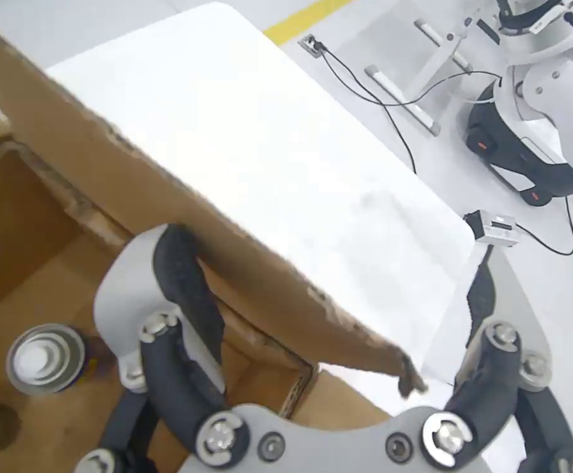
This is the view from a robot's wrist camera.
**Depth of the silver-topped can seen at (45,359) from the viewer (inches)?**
From the viewpoint of this photo, the silver-topped can seen at (45,359) is 7.9 in away.

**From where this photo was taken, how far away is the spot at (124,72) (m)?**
The z-distance from the camera to the spot at (124,72) is 0.405 m.

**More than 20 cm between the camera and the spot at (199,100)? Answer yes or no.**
yes

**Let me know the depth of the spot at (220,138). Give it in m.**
Along the camera's viewing axis, the spot at (220,138) is 0.411 m out.

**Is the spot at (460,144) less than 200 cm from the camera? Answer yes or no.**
yes

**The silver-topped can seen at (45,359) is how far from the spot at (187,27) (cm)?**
The segment joining the spot at (187,27) and the silver-topped can seen at (45,359) has a length of 46.3 cm.

